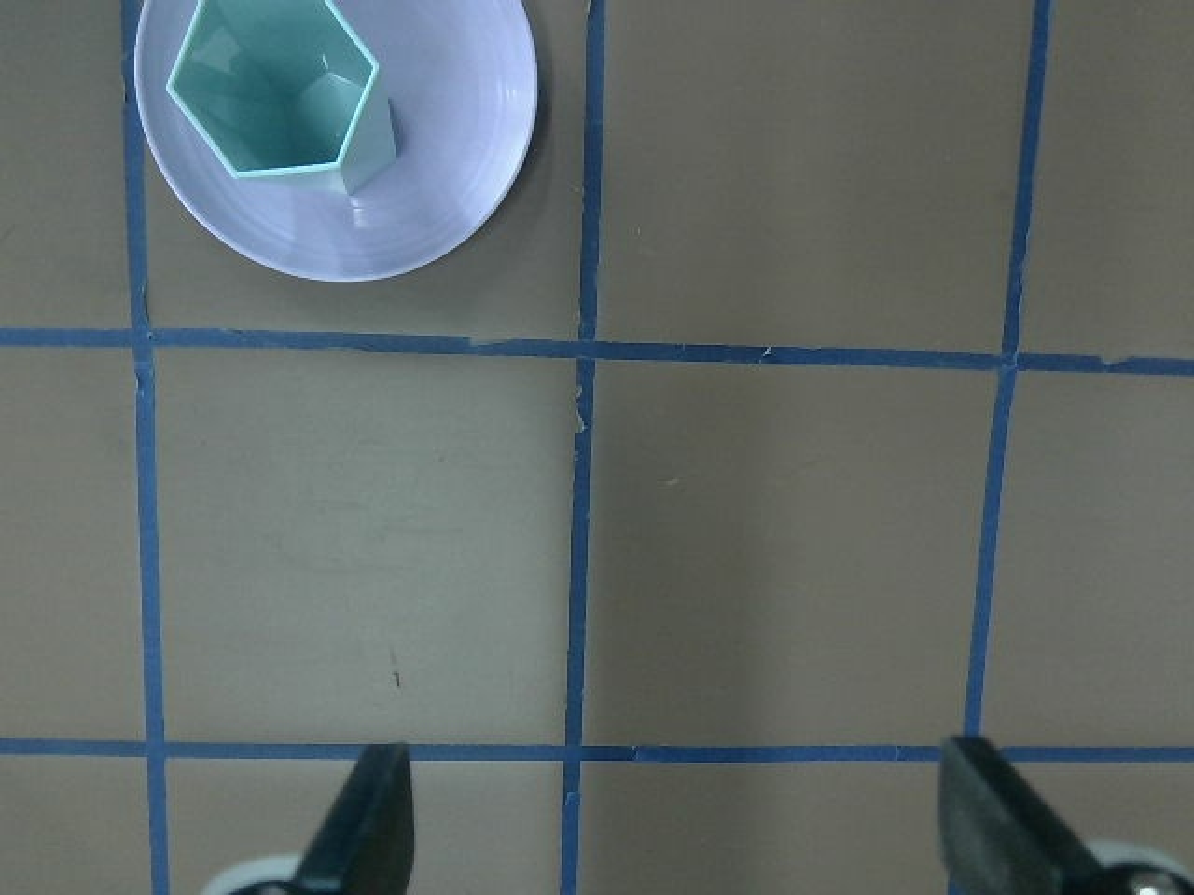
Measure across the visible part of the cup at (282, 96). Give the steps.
True size ≈ 8.6 cm
Endpoints: (172, 96), (385, 96)
Size in pixels = 385 − 172 = 213 px
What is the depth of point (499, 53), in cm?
45.1
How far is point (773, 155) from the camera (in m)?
0.473
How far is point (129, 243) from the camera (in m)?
0.465
